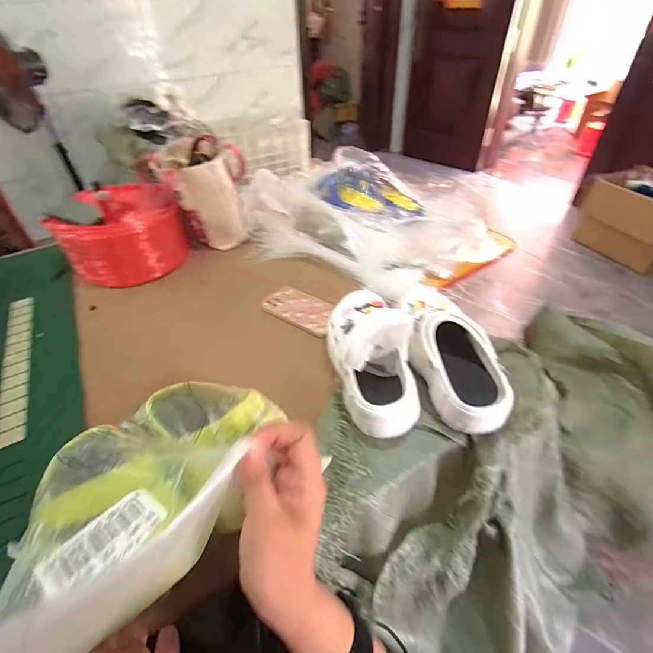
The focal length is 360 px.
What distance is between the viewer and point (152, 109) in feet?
6.145

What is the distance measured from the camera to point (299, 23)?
7.231 feet

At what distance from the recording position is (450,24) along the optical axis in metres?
2.171

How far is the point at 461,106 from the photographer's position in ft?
7.742

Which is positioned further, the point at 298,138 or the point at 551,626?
the point at 298,138

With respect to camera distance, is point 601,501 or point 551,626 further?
point 601,501

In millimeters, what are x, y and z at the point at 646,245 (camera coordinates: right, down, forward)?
(1438, -367, 1634)

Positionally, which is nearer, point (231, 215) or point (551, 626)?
point (551, 626)

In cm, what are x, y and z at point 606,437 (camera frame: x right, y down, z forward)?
(58.2, 23.0, 75.6)

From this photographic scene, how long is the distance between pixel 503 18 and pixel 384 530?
2.674 m

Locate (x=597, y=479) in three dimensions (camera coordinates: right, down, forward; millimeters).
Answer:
(555, 314, 745)

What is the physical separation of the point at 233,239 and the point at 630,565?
129.0 centimetres

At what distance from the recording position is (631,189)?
167.8 cm

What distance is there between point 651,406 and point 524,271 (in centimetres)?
140.8

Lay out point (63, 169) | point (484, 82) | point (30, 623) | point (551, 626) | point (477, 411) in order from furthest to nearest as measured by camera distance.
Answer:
point (484, 82)
point (63, 169)
point (551, 626)
point (477, 411)
point (30, 623)

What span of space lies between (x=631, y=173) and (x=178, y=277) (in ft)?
6.966

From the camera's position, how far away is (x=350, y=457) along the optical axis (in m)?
0.479

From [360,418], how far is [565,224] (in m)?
2.184

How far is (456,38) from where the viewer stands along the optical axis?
2.202 meters

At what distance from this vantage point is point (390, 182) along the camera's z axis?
0.905 m

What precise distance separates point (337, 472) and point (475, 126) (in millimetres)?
2612

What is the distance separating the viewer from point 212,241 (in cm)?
88.9

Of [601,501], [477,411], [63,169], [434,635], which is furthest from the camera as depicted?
[63,169]
